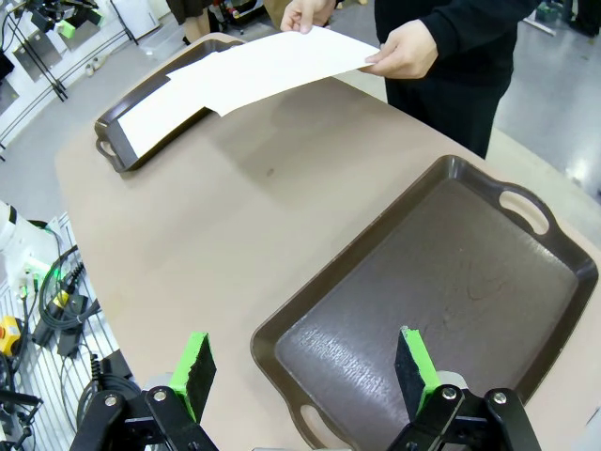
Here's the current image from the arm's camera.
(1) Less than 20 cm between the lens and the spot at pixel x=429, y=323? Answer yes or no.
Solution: No.
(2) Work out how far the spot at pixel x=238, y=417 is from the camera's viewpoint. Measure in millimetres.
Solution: About 387 mm.
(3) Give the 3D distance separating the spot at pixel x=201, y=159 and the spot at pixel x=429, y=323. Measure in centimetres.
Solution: About 50.3 cm.
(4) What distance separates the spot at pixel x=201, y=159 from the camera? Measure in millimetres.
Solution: Approximately 642 mm.
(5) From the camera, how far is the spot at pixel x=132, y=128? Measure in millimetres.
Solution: I'd estimate 712 mm.
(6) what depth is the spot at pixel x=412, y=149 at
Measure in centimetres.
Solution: I'd say 49.3 cm.
